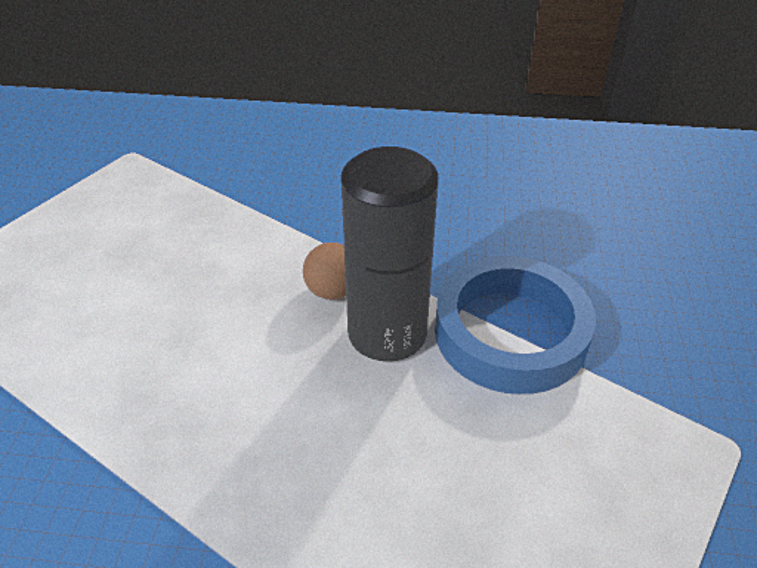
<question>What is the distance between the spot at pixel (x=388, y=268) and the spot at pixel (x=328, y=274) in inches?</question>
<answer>3.3 inches</answer>
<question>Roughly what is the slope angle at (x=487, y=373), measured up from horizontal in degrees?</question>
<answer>90 deg</answer>
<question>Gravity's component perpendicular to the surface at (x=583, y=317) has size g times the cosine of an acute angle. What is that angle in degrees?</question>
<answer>1 deg</answer>
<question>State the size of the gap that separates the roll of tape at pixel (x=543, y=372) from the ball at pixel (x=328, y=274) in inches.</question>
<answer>2.2 inches</answer>
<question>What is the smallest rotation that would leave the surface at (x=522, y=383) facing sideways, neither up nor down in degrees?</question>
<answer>0 deg</answer>
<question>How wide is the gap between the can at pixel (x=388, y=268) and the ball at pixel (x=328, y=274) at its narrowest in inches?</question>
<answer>0.4 inches</answer>
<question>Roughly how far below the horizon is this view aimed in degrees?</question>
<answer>44 deg</answer>
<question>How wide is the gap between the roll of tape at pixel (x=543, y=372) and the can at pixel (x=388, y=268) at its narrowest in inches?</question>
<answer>0.2 inches</answer>
